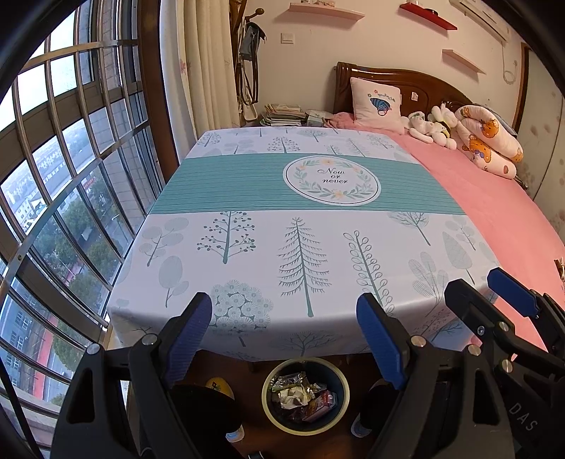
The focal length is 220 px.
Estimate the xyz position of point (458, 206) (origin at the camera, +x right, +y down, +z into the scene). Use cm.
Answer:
(40.4, -7.2, 36.9)

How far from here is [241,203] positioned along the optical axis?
1.154 ft

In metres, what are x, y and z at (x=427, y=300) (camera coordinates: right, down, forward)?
(0.184, 0.079, 0.222)

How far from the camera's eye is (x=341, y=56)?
3.529ft

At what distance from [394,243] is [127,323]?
0.39 metres

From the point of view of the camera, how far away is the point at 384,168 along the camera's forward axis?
46.3cm

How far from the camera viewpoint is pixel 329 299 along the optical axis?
23.1 cm

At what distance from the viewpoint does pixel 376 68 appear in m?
1.07

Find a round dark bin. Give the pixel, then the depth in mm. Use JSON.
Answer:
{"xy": [266, 406], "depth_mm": 434}

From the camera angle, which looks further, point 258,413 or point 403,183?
point 258,413

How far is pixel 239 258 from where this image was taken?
271 millimetres

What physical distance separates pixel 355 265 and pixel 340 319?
0.250 feet

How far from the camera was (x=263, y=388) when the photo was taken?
18.62 inches

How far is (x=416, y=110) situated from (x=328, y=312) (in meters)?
1.76

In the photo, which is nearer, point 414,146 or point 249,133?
point 249,133

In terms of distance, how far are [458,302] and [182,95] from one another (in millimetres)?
892

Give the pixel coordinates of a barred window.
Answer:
[64, 177]

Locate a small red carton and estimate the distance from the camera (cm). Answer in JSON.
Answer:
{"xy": [320, 406], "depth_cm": 49.0}

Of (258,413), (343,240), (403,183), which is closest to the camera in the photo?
(343,240)

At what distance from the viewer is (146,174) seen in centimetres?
74.8

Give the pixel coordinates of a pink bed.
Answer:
(512,219)
